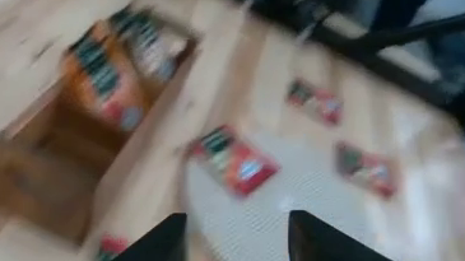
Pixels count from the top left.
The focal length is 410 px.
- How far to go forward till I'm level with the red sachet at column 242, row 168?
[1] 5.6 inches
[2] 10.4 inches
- 2
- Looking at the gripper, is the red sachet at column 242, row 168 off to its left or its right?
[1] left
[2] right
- 2
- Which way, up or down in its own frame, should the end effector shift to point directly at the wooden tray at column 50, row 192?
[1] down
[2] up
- 1
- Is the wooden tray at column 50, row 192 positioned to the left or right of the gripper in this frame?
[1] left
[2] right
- 1
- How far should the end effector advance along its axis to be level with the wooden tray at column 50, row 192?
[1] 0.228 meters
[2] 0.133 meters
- 2
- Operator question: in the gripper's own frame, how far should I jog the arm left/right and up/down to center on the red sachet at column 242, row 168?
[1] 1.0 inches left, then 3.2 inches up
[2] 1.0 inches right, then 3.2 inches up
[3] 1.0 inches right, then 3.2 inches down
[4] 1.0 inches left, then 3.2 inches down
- 3
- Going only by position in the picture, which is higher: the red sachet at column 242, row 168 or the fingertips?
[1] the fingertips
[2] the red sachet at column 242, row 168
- 2
